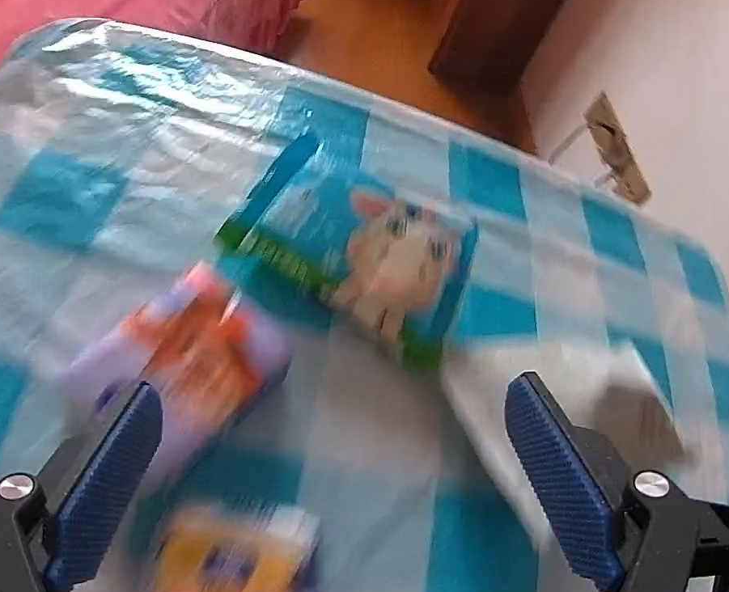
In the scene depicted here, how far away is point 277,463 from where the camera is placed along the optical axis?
0.181 metres

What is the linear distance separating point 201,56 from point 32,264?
184 millimetres

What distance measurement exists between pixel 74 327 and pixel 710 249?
2.694 ft

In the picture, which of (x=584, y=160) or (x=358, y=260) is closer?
(x=358, y=260)

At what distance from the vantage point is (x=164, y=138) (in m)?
0.240

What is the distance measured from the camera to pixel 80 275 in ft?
0.616

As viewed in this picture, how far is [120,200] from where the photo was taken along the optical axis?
213 mm

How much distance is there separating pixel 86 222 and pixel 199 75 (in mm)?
131

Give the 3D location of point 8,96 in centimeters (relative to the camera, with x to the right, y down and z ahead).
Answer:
(-20.5, -11.1, 21.5)

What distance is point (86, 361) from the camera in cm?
14.9

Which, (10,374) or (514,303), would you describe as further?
(514,303)

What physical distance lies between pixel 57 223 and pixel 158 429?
14.0cm

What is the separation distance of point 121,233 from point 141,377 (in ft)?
0.275

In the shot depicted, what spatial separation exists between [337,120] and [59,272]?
18.8 cm

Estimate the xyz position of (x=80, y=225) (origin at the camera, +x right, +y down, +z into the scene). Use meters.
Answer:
(-0.130, -0.030, 0.199)

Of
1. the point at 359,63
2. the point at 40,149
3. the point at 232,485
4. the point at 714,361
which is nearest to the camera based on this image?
the point at 232,485

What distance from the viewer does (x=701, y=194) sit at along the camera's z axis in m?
0.683

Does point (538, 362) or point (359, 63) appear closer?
point (538, 362)

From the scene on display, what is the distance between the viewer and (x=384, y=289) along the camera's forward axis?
208 mm

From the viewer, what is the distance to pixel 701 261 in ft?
1.210

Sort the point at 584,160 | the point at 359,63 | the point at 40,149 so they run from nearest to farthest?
the point at 40,149
the point at 584,160
the point at 359,63

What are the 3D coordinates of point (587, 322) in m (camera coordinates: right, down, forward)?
(0.134, 0.018, 0.277)

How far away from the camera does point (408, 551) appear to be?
0.585 ft
